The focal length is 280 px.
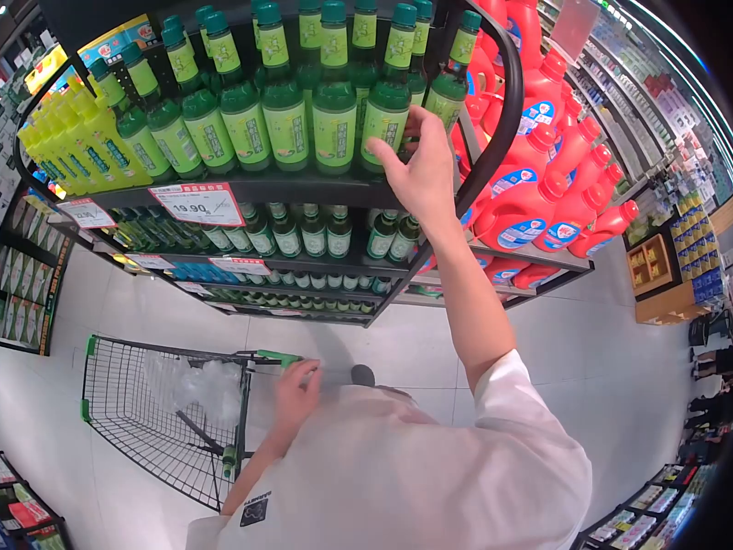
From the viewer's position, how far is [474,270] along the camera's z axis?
1.036ft

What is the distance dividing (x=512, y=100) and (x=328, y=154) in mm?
223

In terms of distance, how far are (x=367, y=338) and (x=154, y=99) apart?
1.440m

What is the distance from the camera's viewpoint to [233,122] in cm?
26.2

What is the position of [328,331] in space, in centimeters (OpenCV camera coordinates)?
(-20.6, 30.7, 149.8)

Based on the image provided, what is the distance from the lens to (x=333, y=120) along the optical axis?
10.62 inches

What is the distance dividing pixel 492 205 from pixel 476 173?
42.7cm

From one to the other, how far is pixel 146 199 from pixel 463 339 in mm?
603

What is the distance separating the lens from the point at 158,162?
0.293m

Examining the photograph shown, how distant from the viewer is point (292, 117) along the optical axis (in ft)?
0.878

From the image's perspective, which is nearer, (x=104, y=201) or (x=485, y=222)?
(x=104, y=201)

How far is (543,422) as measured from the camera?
0.211m

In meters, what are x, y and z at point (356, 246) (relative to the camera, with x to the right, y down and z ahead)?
(-0.021, -0.064, 0.634)

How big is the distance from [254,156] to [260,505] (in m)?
0.415

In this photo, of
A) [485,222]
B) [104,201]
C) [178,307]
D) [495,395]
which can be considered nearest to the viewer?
[495,395]

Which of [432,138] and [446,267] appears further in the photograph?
[446,267]

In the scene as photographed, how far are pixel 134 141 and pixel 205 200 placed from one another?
14.7 cm

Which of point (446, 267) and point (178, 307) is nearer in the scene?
point (446, 267)

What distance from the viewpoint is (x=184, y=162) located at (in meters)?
0.300

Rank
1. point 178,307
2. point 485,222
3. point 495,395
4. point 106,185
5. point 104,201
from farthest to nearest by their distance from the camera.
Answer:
1. point 178,307
2. point 485,222
3. point 104,201
4. point 106,185
5. point 495,395

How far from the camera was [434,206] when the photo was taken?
0.290m

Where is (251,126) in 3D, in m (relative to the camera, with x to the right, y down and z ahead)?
(-0.128, -0.175, 0.274)

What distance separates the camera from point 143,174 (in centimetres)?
30.9
